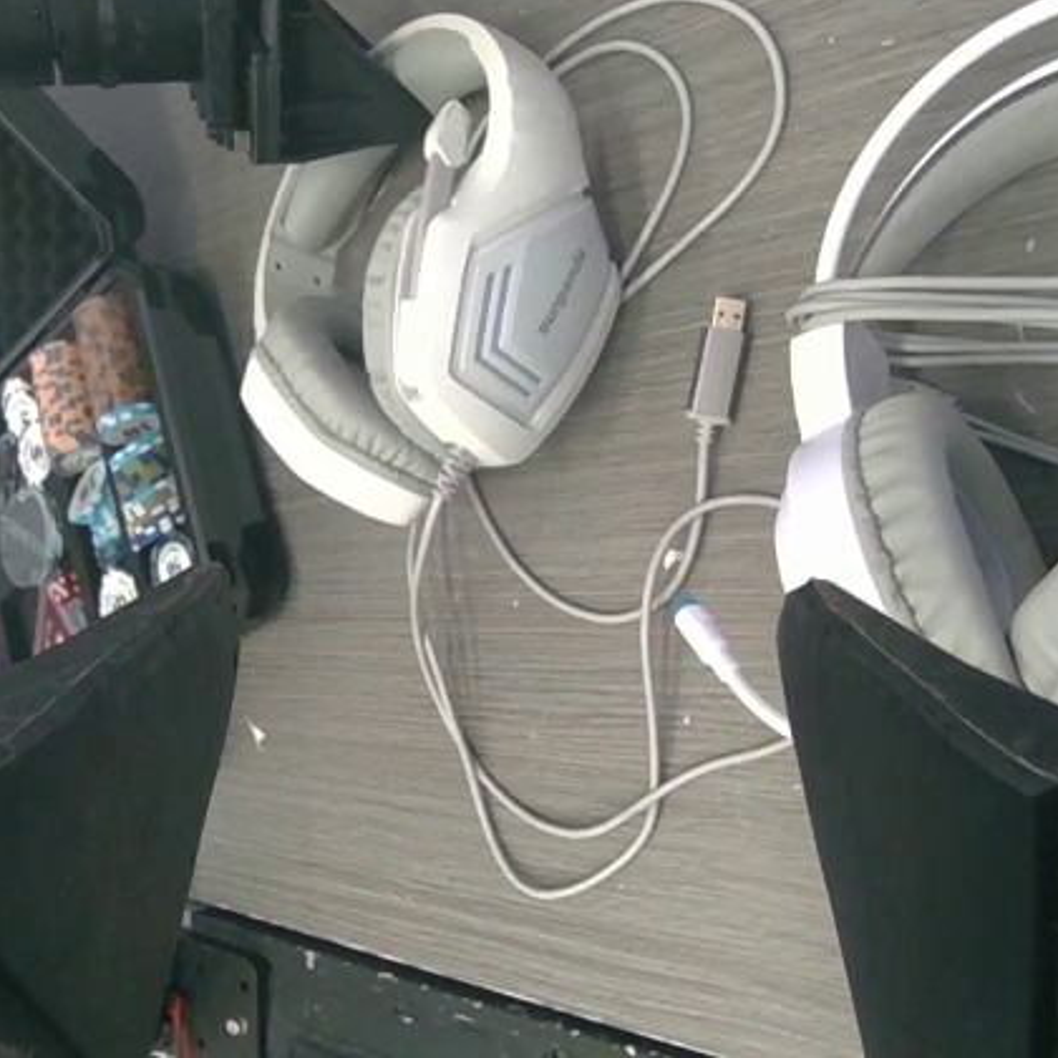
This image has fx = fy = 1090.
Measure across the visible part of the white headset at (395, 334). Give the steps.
Physical size ~ 18.8 cm
Edges: (295, 473), (566, 100)
Size in the image = sqrt((566 - 295)**2 + (473 - 100)**2) = 461 px
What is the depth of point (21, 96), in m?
0.57
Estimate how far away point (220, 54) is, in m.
0.43
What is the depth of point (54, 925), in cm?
9.3
